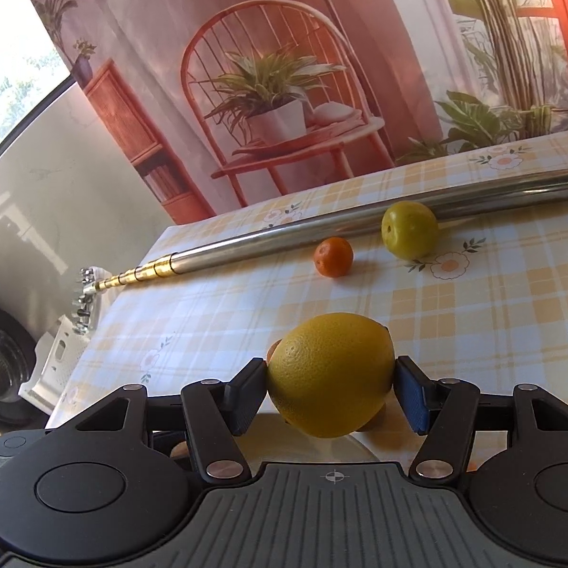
> which direction in depth does the yellow fruit near <329, 373> travel to get to the orange near <332, 257>: farther from the camera or closer to it?
Farther
> vertically in the picture, does the orange near <332, 257> go down or up to reach the yellow fruit near <329, 373>?
Down
> Does the orange near <332, 257> span less than 15 millimetres in width? Return a boolean.
False
> Does the yellow fruit near <329, 373> have a width larger than 30 millimetres? Return a boolean.
True
